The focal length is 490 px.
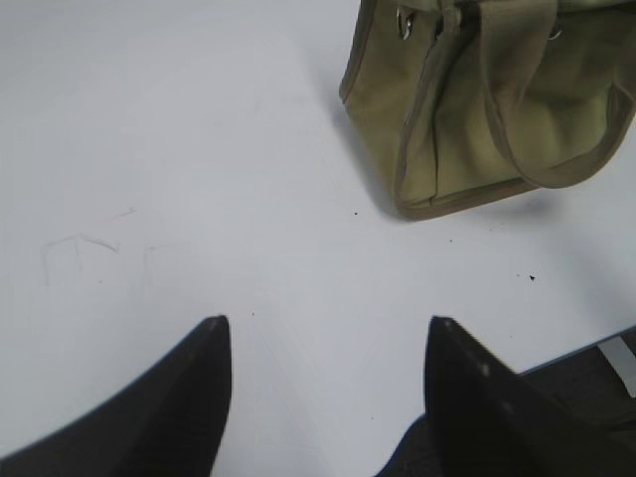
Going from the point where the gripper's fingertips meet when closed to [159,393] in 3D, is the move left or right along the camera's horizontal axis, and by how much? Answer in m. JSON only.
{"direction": "left", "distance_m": 0.029}

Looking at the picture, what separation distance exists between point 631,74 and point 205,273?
0.346 metres

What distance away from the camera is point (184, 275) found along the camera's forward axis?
1.289 feet

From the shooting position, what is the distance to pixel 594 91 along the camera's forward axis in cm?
38.5

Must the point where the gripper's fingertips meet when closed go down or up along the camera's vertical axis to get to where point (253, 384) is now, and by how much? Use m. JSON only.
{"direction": "down", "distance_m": 0.078}

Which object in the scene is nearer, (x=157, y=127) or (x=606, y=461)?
(x=606, y=461)

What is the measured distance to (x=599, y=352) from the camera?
356 mm

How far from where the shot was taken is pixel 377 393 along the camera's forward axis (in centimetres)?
33.9

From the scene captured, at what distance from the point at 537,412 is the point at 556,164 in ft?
1.162

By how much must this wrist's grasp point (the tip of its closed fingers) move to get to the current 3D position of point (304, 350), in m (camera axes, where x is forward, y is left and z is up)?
(0.237, 0.012, -0.058)

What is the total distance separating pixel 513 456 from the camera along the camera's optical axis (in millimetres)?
71

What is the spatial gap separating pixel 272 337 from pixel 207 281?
7.2cm

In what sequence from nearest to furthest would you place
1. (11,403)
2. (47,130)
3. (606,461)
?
1. (606,461)
2. (11,403)
3. (47,130)

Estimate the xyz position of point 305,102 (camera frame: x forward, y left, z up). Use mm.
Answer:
(509, 13, 124)

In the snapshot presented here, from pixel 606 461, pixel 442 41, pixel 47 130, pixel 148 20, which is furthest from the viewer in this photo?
pixel 148 20

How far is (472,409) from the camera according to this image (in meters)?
0.089

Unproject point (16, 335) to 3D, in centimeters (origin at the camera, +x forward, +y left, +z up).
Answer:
(36.5, 22.3, -8.4)

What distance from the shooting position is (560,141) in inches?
15.91

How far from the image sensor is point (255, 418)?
13.00 inches

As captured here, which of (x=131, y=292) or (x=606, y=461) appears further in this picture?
(x=131, y=292)

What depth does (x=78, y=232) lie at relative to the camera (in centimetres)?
41.7

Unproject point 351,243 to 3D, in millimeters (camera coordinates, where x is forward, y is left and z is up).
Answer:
(409, -28, -18)

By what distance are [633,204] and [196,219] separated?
38.2 centimetres

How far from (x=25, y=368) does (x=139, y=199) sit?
159mm

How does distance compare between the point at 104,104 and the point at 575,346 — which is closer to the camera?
the point at 575,346

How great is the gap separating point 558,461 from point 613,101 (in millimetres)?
376

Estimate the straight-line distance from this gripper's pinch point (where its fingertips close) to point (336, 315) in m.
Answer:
0.255
